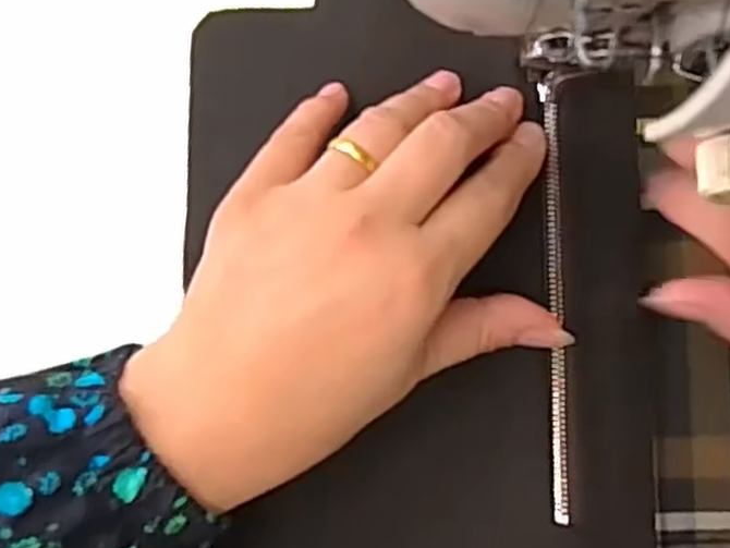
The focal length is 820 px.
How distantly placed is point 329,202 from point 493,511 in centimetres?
12.5

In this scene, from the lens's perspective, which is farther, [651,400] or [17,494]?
[651,400]

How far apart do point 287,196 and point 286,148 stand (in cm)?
2.4

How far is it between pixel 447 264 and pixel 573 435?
0.083m

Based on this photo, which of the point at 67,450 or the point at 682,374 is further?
the point at 682,374

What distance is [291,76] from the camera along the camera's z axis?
13.01 inches

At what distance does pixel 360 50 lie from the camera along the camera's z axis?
334mm

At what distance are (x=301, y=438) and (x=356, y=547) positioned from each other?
0.214 feet

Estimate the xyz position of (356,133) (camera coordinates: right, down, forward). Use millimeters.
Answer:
(-1, -45, 266)

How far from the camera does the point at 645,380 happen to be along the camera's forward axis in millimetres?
282

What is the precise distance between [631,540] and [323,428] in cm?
11.6

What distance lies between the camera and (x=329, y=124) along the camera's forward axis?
0.931 ft

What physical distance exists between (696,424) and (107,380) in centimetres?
19.7

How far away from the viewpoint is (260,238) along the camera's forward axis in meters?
0.253

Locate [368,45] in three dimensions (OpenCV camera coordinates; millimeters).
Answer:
(3, -92, 334)

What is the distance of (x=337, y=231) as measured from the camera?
0.805 feet

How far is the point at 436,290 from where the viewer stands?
248 mm

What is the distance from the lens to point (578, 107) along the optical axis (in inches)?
11.44

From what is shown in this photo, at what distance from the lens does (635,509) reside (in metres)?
0.278

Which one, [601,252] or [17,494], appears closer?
[17,494]

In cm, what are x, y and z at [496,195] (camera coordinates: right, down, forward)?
(4.3, -2.5, 26.3)
